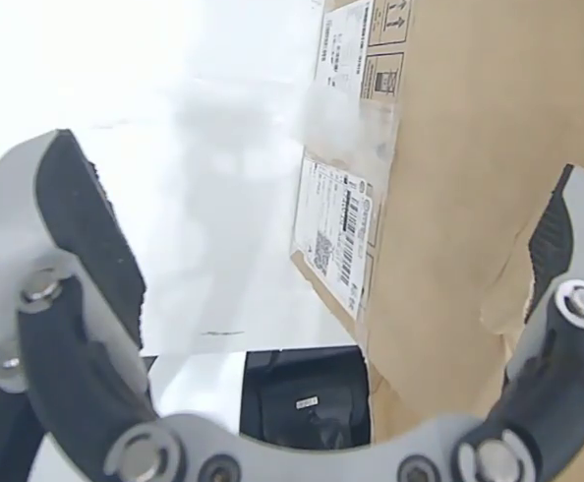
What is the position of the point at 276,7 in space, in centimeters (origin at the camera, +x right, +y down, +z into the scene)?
(-1.3, -18.6, 35.2)

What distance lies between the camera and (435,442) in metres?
0.07

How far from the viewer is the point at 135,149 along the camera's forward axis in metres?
0.36

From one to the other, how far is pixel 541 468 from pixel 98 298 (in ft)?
0.25

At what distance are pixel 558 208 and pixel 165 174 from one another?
0.32 metres

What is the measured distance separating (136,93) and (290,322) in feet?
0.79

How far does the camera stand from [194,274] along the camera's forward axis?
41.1 centimetres

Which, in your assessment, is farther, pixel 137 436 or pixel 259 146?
pixel 259 146

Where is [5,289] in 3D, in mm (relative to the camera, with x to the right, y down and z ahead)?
(-53, 9, 91)

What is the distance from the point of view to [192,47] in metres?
0.35

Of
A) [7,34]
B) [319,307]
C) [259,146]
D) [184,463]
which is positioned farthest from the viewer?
[319,307]

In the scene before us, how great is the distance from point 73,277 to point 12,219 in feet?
0.06

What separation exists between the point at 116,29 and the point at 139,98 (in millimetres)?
53

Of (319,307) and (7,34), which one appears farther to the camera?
(319,307)

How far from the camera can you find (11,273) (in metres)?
0.09

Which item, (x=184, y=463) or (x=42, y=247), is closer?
(x=184, y=463)

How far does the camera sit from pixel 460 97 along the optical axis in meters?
0.18

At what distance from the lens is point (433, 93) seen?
20.0cm

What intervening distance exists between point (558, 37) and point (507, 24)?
0.081 feet

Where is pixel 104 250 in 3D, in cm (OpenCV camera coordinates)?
(-4.0, 0.2, 10.5)

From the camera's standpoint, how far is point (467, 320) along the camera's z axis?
0.19 m

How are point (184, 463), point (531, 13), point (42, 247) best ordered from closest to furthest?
point (184, 463) → point (42, 247) → point (531, 13)

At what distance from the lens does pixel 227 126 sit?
37.5 cm
